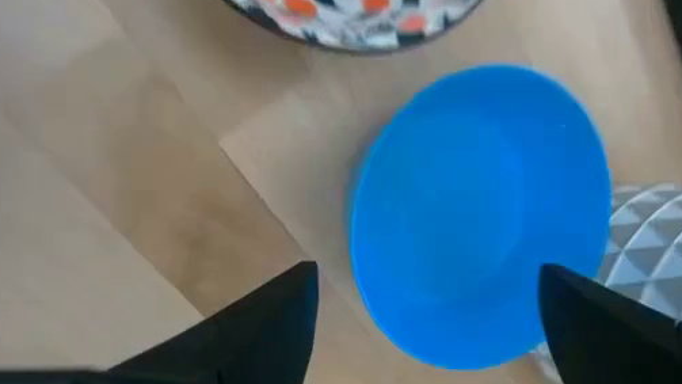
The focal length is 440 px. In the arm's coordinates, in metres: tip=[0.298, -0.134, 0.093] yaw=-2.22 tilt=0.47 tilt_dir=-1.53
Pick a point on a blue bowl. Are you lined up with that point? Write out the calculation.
Blue bowl: at (480, 197)
Where the gripper would land: (336, 244)
Offset right in the picture ≈ 0.068 m
Offset up in the picture ≈ 0.021 m
Picture right, in the arm's axes = (cos(yaw), sin(yaw)) = (cos(-2.22), sin(-2.22)) = (-0.605, -0.797)
Picture up, in the arm's axes = (-sin(yaw), cos(yaw)) = (0.797, -0.605)
Move = offset right · picture right + offset up · picture up = 0.068 · (-0.605, -0.797) + 0.021 · (0.797, -0.605) = (-0.024, -0.067) m
Target = tip + move = (0.298, -0.134) + (-0.024, -0.067) = (0.274, -0.201) m
Length of the move = √((-0.024)² + (-0.067)²) = 0.071 m
Lined up (within 0.02 m)? 0.071 ≥ 0.02, so no
